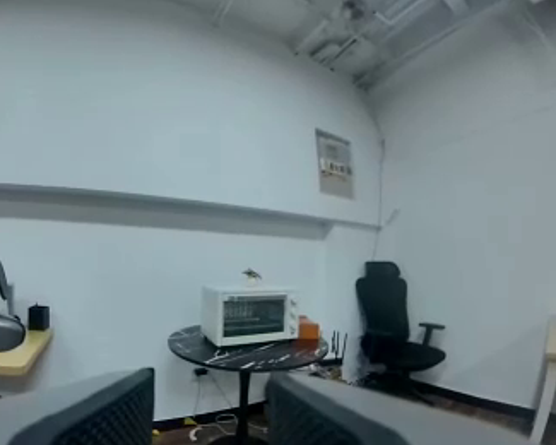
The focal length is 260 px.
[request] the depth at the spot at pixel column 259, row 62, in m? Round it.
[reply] 1.92
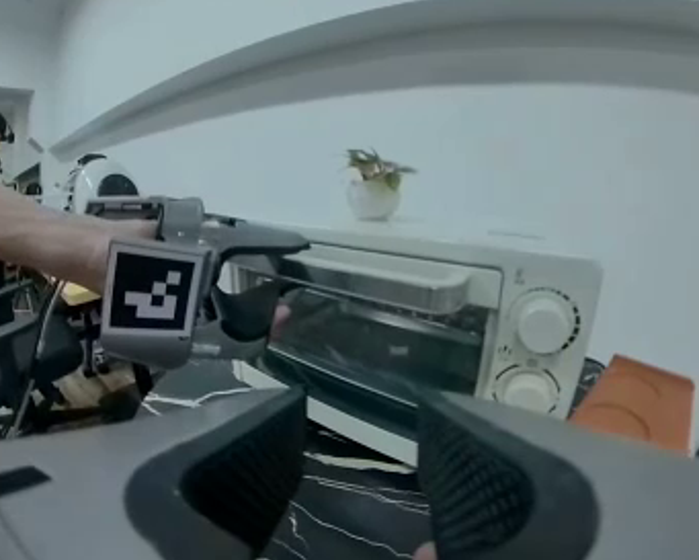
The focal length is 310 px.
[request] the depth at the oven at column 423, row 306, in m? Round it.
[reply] 0.21
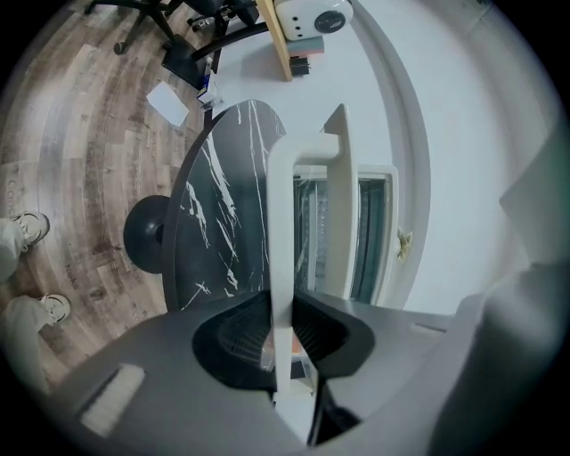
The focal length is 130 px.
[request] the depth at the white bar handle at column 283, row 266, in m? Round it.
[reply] 0.08
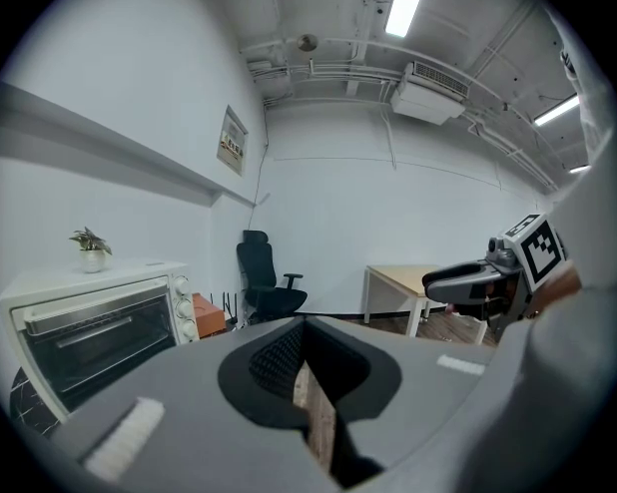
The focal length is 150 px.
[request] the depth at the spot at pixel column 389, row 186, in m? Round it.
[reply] 1.73
